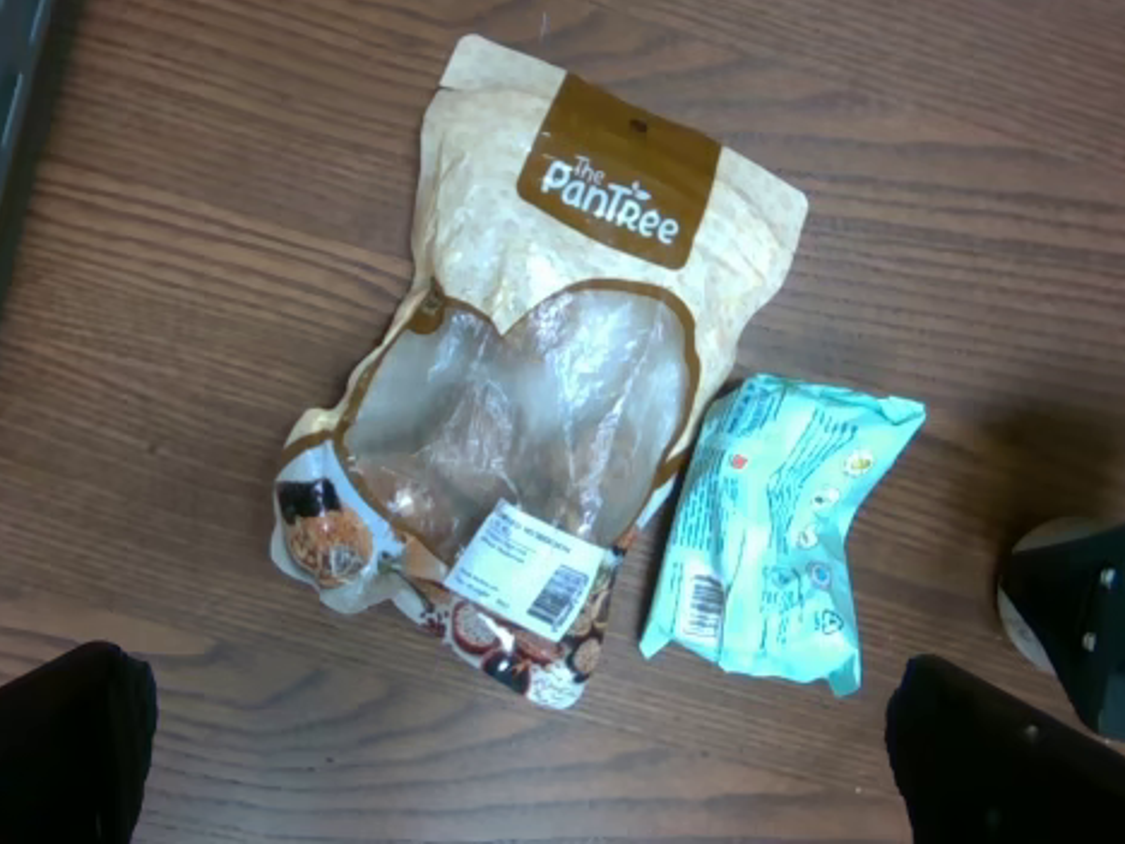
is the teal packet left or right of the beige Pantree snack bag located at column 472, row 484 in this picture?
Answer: right
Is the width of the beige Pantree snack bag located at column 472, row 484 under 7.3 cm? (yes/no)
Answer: no
